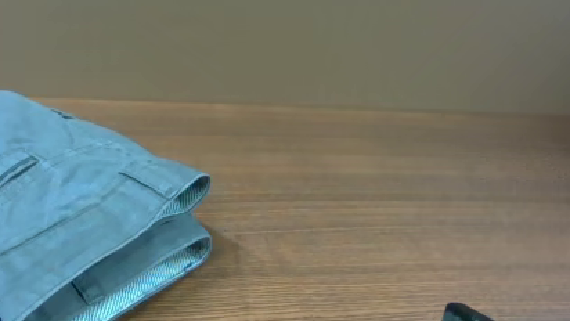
distance from camera to pixel (302, 136) (inches):
22.9
distance from camera to pixel (527, 40) (inches):
27.0
distance from camera to pixel (206, 176) (inches):
13.1
distance from camera to pixel (408, 90) (inches):
27.1
distance from camera to pixel (513, 6) (inches):
25.6
